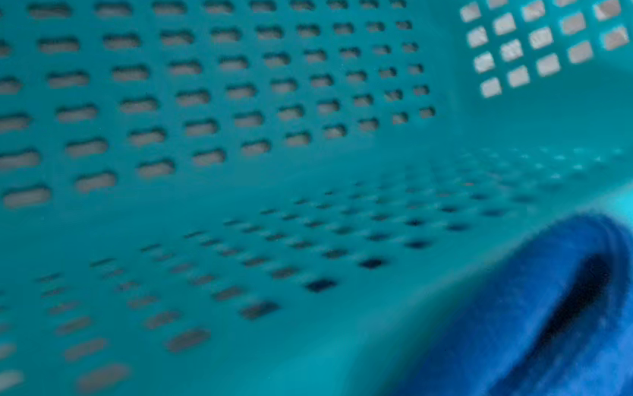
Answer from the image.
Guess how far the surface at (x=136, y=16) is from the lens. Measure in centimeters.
15.7 centimeters
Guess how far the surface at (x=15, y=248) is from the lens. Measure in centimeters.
13.8 centimeters
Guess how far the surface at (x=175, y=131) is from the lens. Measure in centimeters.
15.6 centimeters
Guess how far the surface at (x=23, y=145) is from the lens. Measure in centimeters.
14.2 centimeters
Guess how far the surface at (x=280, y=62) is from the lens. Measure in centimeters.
17.5 centimeters
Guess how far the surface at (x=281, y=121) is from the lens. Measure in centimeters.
17.0 centimeters
